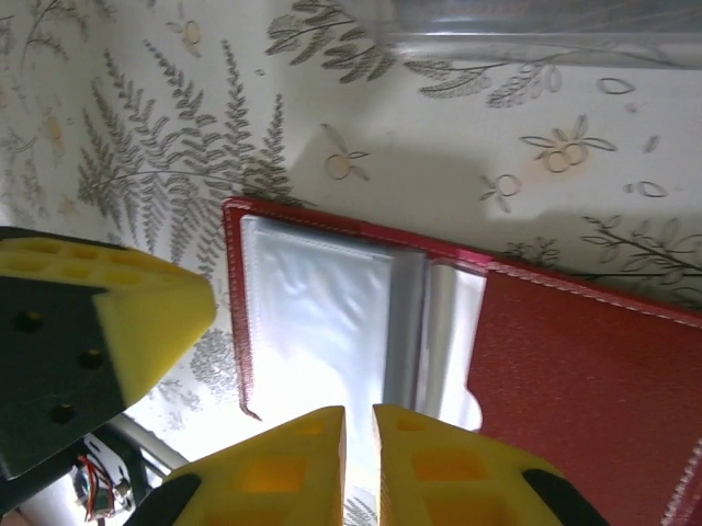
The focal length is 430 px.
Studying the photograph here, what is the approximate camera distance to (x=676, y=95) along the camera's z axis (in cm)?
8.5

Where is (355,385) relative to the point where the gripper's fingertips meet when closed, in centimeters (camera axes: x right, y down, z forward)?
(-0.1, 0.6, 5.2)

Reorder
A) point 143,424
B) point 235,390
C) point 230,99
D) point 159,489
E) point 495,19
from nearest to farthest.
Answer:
1. point 159,489
2. point 495,19
3. point 230,99
4. point 235,390
5. point 143,424

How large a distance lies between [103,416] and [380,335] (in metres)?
0.082

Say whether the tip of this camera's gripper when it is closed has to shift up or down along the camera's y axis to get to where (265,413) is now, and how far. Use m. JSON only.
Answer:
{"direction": "down", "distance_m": 0.029}

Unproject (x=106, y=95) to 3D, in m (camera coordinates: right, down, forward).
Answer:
(-0.110, -0.074, 0.188)

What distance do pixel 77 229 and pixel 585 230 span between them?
0.855ft

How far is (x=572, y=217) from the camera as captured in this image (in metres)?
0.103

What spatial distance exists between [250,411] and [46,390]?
0.108m

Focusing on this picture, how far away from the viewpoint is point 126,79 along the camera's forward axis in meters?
0.177

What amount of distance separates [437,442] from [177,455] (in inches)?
10.38

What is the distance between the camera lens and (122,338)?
0.378ft

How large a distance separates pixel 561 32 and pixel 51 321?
13.8cm

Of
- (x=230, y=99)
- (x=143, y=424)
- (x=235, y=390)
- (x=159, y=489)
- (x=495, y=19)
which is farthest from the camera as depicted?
(x=143, y=424)

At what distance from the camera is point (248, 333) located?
17.5 cm

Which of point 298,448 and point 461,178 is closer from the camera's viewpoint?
point 298,448

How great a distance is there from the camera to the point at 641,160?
0.092 meters

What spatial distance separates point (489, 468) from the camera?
0.064 metres

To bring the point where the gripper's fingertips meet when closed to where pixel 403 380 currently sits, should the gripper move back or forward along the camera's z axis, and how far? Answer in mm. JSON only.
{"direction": "forward", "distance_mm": 44}

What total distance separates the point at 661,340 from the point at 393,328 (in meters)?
0.068

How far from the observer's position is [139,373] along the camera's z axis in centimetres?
12.1

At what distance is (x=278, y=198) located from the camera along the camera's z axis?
0.503 ft

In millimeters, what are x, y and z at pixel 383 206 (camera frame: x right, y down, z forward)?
(9, -17, 131)

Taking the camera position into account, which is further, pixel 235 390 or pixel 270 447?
pixel 235 390

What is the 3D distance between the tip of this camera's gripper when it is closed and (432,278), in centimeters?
4.9

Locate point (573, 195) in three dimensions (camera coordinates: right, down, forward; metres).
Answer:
(0.052, -0.016, 0.101)

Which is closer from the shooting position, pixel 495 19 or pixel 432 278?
pixel 495 19
